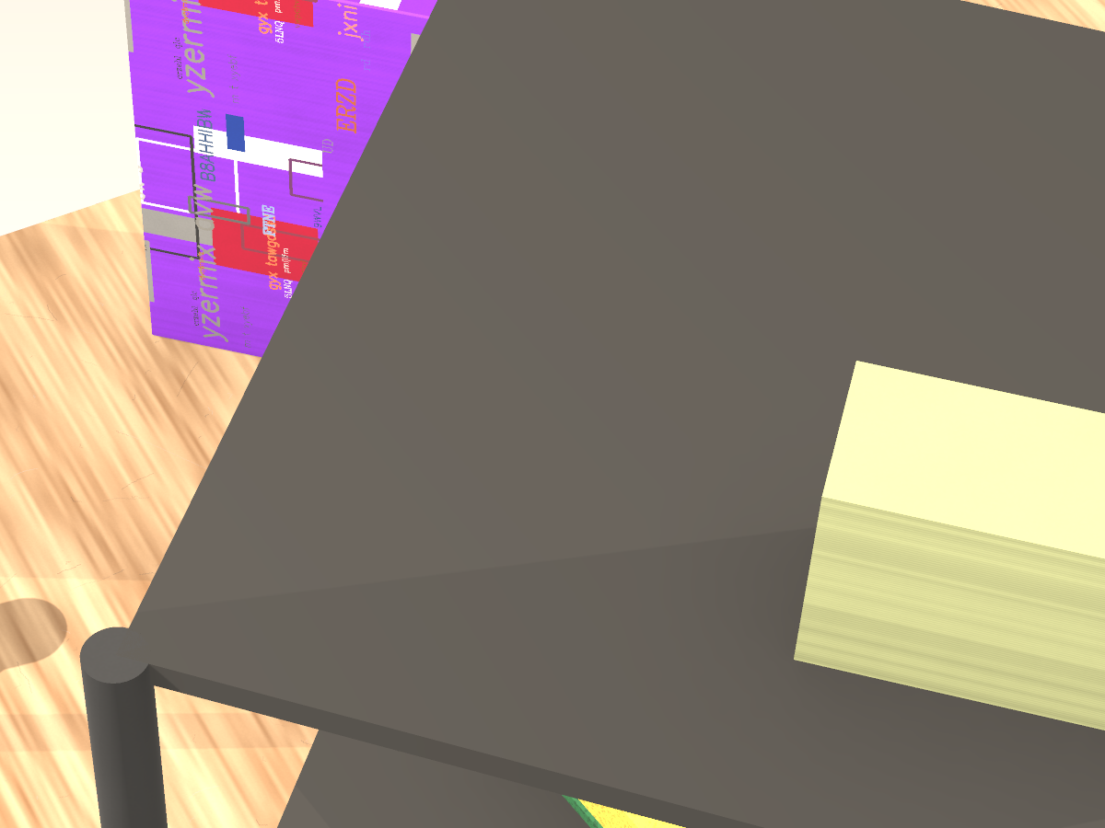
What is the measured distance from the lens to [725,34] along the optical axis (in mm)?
809

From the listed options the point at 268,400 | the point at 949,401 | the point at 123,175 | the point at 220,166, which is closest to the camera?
the point at 949,401

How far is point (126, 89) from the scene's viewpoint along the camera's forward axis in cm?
268.8

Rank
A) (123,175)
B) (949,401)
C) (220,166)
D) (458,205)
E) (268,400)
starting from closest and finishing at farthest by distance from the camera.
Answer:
(949,401)
(268,400)
(458,205)
(220,166)
(123,175)

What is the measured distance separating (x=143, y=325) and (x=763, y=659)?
0.661 meters

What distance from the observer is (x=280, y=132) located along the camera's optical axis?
1.169 meters

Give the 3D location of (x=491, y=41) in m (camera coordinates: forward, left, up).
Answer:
(0.802, 0.017, 0.101)

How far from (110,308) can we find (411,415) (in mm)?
599

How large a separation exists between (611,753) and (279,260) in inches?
23.81

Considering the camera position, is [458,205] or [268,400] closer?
[268,400]

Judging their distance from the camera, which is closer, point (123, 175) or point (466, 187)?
point (466, 187)

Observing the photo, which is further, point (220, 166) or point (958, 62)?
point (220, 166)

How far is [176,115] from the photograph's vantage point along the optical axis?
1.176m

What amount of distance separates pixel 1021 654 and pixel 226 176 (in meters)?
0.614

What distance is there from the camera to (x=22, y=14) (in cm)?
275.0

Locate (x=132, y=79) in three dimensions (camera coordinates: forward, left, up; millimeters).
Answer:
(1167, 166, 132)

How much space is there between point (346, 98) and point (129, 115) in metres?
1.555

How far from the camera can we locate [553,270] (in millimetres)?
746

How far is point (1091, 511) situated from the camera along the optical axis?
2.052ft

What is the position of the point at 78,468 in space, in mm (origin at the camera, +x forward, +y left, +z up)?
(1226, 196, -23)

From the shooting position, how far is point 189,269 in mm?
1240

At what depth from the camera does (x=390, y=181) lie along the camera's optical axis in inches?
30.11

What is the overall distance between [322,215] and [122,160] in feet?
4.805
